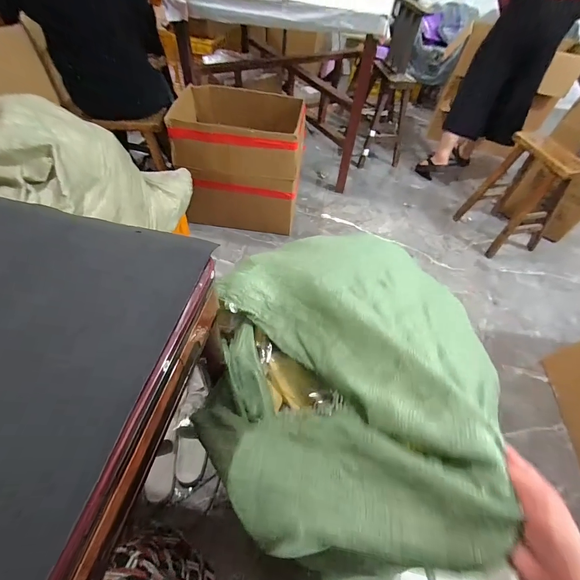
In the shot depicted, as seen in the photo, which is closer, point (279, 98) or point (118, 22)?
point (118, 22)

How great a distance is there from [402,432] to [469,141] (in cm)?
232.7

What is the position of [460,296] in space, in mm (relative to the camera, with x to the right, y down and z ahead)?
(815, 33, 1447)

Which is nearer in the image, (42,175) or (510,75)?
(42,175)

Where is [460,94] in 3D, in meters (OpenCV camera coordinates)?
(1.124, -1.289, 1.990)

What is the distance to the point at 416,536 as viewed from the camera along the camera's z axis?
0.31 metres

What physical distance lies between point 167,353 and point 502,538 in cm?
39.4

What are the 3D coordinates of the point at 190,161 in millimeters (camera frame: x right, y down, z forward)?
(-426, -549, 1295)

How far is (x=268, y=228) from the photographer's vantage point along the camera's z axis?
5.158 ft

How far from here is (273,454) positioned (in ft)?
1.57

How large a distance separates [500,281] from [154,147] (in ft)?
5.75

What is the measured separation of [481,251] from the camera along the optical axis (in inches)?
63.81

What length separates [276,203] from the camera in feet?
4.84

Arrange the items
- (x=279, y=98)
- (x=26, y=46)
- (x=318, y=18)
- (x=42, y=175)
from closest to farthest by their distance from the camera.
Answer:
(x=42, y=175) < (x=26, y=46) < (x=318, y=18) < (x=279, y=98)

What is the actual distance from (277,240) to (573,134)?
1535 mm

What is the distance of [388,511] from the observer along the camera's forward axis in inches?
13.24

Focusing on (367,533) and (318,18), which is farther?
(318,18)

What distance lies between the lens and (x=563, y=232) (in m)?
1.63

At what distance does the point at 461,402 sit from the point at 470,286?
1.28 metres

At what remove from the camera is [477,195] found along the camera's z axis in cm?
160.1

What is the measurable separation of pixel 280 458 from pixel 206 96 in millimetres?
1654

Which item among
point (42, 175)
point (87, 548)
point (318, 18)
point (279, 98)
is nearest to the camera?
point (87, 548)

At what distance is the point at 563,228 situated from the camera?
1.61m
